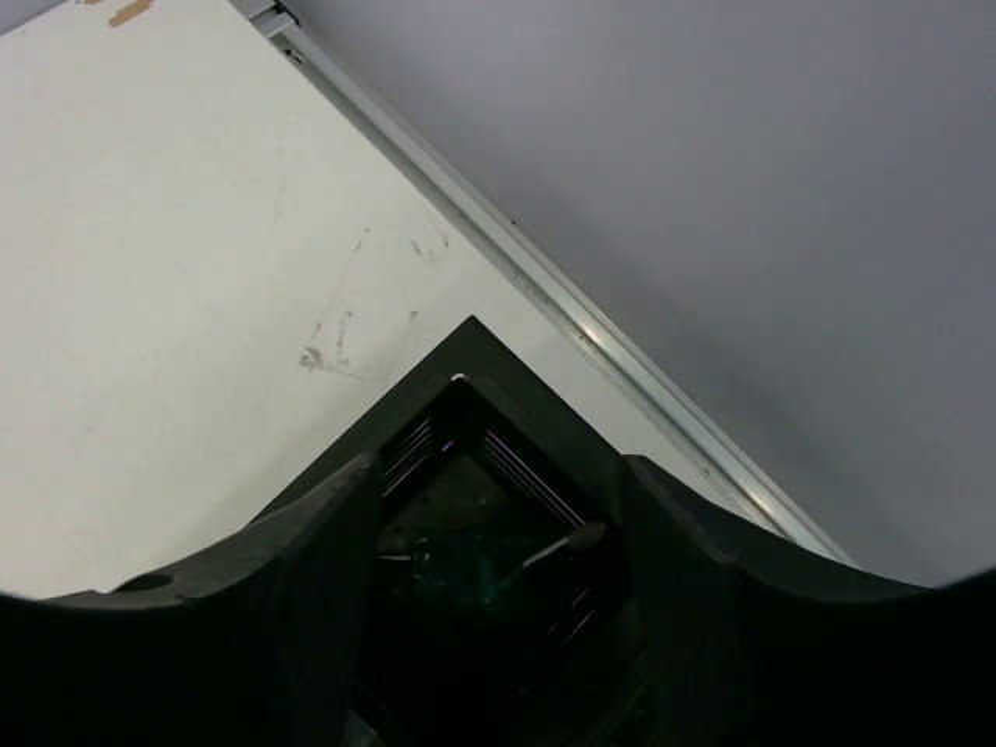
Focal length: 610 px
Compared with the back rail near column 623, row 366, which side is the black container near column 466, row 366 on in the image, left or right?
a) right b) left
b) left
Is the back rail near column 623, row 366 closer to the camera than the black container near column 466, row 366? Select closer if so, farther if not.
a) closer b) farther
b) farther
